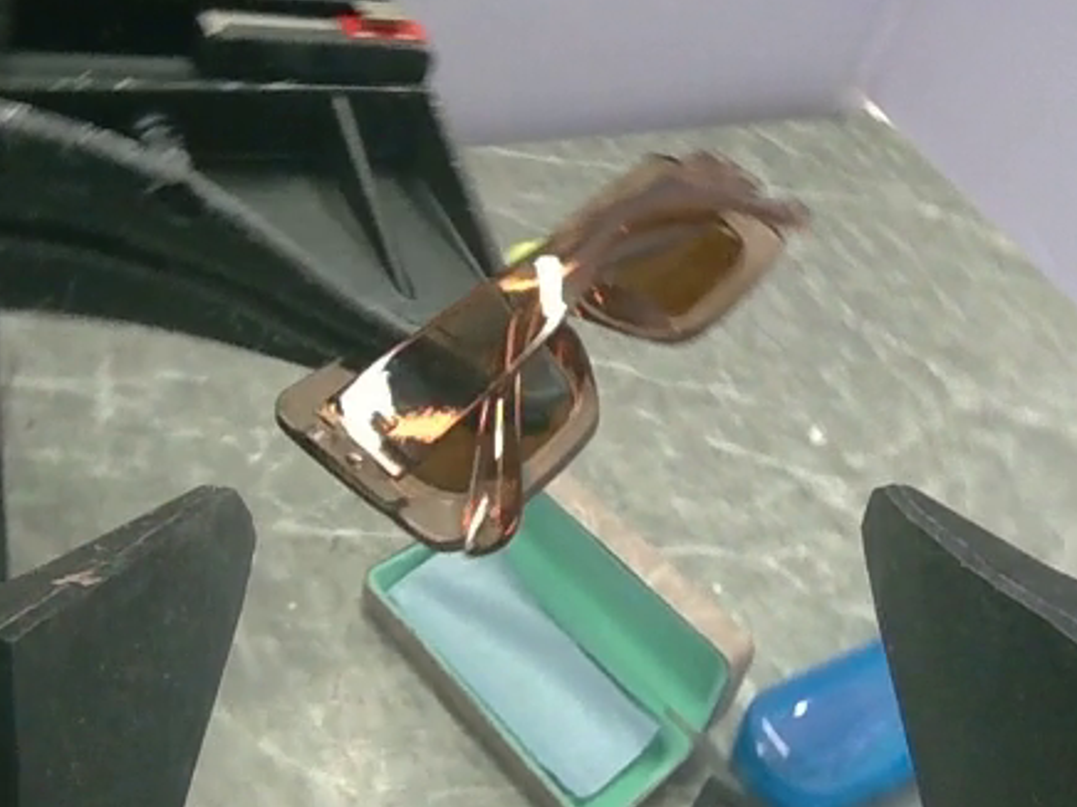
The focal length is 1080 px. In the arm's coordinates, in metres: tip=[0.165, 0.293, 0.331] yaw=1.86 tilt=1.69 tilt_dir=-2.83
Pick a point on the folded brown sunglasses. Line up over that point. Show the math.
Folded brown sunglasses: at (474, 389)
Where the gripper would land: below the image
Gap right in the image ≈ -0.012 m
Gap up in the image ≈ 0.046 m
Image right, in the arm's axes = (cos(yaw), sin(yaw)) = (cos(1.86), sin(1.86)) = (-0.285, 0.958)
Image up, in the arm's axes = (-sin(yaw), cos(yaw)) = (-0.958, -0.285)
Move = gap right · image right + gap up · image up = -0.012 · (-0.285, 0.958) + 0.046 · (-0.958, -0.285) = (-0.041, -0.025) m
Goal = tip + move = (0.165, 0.293) + (-0.041, -0.025) = (0.124, 0.268) m
Distance to move = √((-0.041)² + (-0.025)²) = 0.048 m
Lined up before moving (within 0.02 m)? 0.048 ≥ 0.02, so no
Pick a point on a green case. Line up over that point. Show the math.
Green case: at (548, 659)
Where the gripper would land: below the image
Gap right in the image ≈ 0.027 m
Gap up in the image ≈ 0.176 m
Image right, in the arm's axes = (cos(yaw), sin(yaw)) = (cos(1.86), sin(1.86)) = (-0.285, 0.958)
Image up, in the arm's axes = (-sin(yaw), cos(yaw)) = (-0.958, -0.285)
Move = gap right · image right + gap up · image up = 0.027 · (-0.285, 0.958) + 0.176 · (-0.958, -0.285) = (-0.176, -0.024) m
Goal = tip + move = (0.165, 0.293) + (-0.176, -0.024) = (-0.011, 0.269) m
Distance to move = √((-0.176)² + (-0.024)²) = 0.178 m
Lined up before moving (within 0.02 m)? 0.178 ≥ 0.02, so no
